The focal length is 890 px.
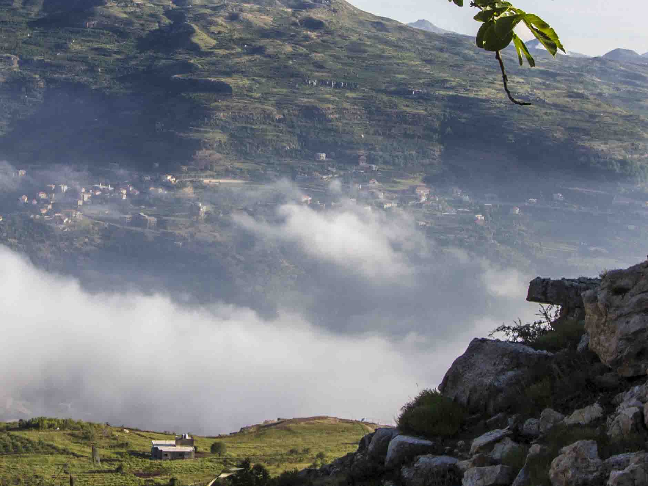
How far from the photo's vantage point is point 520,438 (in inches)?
573

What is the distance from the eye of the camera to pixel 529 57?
300 centimetres

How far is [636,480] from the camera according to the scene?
1081 centimetres

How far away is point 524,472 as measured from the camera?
12951 millimetres

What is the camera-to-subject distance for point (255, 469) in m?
24.8

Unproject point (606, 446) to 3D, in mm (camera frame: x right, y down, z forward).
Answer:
(3618, 2624, 12514)

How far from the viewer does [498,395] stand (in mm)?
16796

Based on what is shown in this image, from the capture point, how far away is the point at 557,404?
15177 millimetres

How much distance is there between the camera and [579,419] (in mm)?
13813

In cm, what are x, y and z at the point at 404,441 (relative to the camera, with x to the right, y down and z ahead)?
(133, 352, 1666)

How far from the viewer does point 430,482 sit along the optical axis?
14.6 metres

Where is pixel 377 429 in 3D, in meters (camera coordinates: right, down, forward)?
(1.06, 4.12, 20.62)
